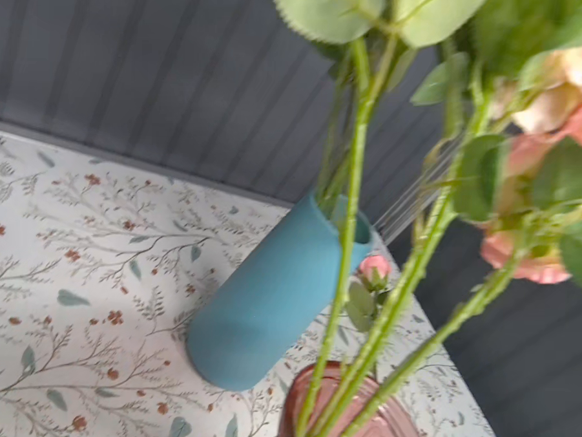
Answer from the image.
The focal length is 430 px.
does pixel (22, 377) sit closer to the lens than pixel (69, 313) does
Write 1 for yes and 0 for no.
1
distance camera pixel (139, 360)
41.3 cm
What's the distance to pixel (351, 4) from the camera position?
17.8 cm
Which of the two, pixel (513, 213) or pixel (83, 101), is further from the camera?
pixel (83, 101)
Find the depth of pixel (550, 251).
24.9 cm
